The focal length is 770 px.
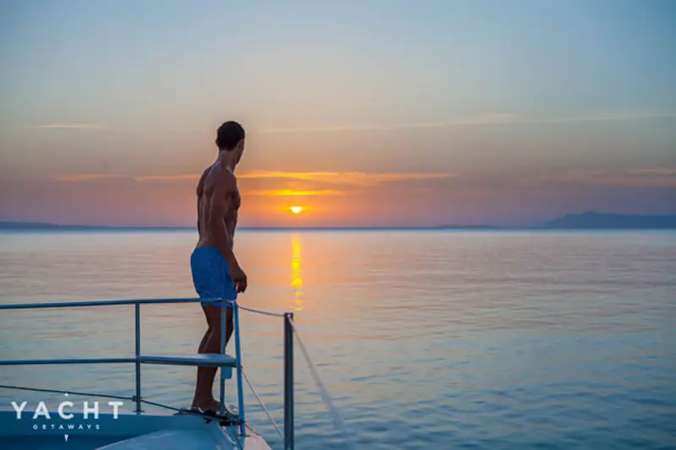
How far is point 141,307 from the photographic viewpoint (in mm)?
26484

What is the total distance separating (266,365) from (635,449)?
722cm

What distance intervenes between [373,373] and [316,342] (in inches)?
189

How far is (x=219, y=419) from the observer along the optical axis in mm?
4547

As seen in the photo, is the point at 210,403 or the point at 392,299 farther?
the point at 392,299

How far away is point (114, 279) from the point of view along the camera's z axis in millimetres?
39688

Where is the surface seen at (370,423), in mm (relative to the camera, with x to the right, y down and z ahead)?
(438, 2674, 10375)

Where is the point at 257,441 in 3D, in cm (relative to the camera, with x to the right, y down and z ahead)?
(-44, 118, 419)

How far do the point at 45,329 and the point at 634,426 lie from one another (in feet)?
50.9

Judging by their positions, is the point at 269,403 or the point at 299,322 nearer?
the point at 269,403

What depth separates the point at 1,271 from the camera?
48.8 meters

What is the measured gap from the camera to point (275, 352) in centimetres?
1638

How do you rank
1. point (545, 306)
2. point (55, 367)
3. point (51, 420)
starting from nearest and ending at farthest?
point (51, 420) < point (55, 367) < point (545, 306)

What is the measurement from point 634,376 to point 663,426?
4007 millimetres

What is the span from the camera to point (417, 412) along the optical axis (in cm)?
1103

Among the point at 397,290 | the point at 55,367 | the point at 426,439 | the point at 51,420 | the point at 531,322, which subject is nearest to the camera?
the point at 51,420

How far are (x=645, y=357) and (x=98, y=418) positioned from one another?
14.5 m

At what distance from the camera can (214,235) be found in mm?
4965

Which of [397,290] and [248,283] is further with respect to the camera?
[248,283]

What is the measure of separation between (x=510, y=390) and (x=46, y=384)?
7.98 meters

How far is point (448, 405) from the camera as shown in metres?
11.6

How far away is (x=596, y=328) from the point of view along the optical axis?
21.6 metres

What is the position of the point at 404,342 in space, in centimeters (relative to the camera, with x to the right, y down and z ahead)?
(157, 277, 1819)
